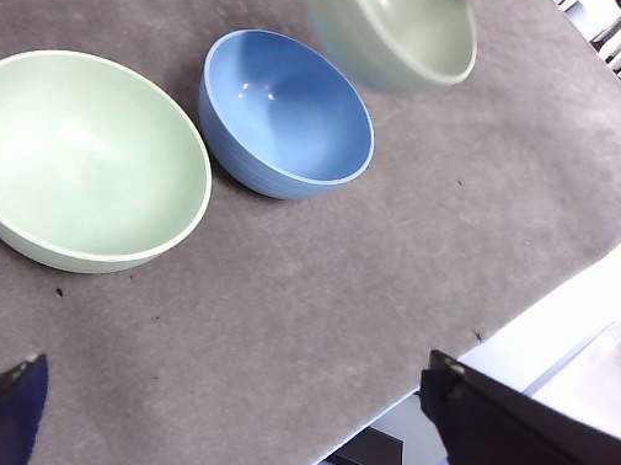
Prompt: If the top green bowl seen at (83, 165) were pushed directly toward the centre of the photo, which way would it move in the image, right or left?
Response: right

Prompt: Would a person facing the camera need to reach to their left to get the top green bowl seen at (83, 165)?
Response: no

